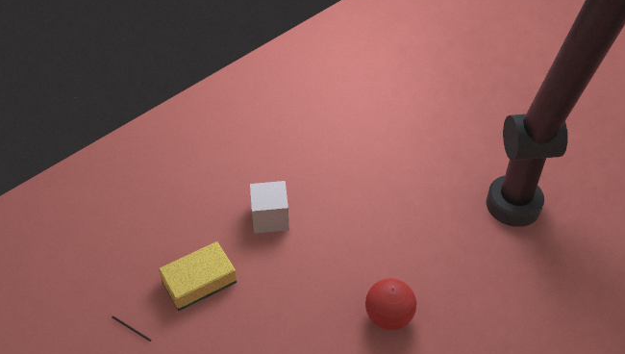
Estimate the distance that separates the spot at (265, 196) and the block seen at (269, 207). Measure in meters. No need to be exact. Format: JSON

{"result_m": 0.02}

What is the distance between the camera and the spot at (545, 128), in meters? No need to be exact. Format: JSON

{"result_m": 1.06}

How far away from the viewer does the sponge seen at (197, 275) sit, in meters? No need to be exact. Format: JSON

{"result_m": 1.13}

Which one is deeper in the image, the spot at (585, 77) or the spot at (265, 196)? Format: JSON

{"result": "spot at (265, 196)"}

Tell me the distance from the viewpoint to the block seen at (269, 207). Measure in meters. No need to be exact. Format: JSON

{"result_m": 1.19}

